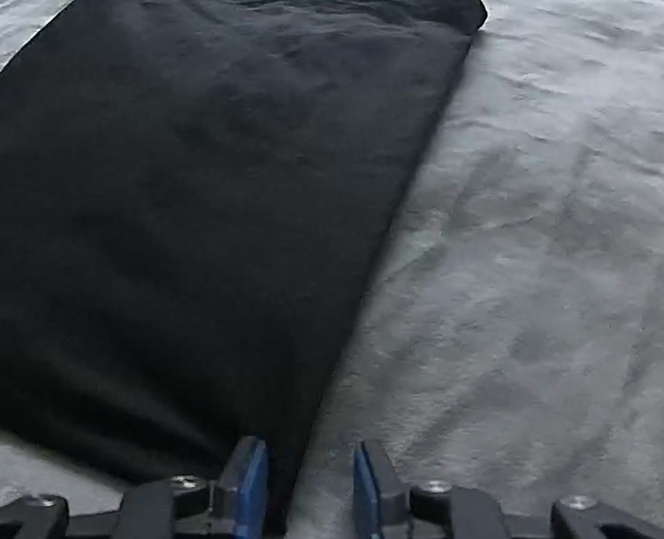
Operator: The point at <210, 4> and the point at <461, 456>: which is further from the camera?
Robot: the point at <210, 4>
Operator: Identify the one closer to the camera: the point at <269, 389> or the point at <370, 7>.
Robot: the point at <269, 389>
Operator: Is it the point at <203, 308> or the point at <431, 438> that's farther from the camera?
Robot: the point at <203, 308>
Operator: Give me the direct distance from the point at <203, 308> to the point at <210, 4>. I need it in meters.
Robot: about 0.241 metres
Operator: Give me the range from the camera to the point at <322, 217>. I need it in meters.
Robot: about 0.221 metres
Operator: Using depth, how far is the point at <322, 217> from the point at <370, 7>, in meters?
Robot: about 0.188 metres
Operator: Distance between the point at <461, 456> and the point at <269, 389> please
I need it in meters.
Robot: about 0.054 metres
